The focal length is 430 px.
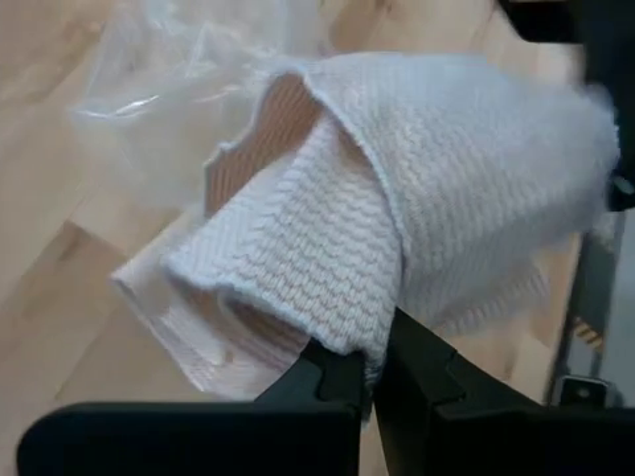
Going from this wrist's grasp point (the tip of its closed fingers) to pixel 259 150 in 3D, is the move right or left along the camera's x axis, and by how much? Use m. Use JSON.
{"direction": "left", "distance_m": 0.027}

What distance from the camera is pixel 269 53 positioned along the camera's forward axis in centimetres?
29.3

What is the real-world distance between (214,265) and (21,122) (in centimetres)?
18.5

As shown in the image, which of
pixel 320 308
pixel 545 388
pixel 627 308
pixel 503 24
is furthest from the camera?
pixel 627 308

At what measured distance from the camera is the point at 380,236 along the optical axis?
89 mm

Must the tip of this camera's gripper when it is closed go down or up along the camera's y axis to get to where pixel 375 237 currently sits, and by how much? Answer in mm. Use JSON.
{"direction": "up", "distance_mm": 20}

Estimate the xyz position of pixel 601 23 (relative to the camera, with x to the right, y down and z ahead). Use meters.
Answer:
(0.082, -0.062, 0.122)

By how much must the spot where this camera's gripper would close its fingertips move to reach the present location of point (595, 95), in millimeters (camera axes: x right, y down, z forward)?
(69, -61, 12)

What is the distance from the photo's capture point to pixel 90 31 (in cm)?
23.5

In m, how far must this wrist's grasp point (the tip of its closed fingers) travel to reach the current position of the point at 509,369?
0.324

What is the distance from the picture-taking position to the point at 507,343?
1.239 ft

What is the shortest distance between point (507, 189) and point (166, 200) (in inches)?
7.51

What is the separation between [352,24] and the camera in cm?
33.6

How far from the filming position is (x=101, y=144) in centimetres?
23.0

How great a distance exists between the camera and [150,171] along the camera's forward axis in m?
0.241

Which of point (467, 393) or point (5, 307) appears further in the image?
point (5, 307)

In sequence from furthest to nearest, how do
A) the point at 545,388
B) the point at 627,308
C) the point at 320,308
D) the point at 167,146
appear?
the point at 627,308 > the point at 545,388 > the point at 167,146 > the point at 320,308

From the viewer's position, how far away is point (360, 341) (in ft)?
0.248

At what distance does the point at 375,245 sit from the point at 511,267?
5.7 cm

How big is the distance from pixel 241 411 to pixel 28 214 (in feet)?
0.727

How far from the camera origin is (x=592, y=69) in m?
0.124

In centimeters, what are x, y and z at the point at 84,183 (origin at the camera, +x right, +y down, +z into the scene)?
(-12.2, -2.9, 22.3)

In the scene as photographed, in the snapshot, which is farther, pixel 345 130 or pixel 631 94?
pixel 631 94

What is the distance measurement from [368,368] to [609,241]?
7.133ft

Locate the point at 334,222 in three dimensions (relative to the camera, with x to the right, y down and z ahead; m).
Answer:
(0.003, -0.003, 0.090)

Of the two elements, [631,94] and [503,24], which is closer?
[631,94]

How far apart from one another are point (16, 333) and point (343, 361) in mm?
196
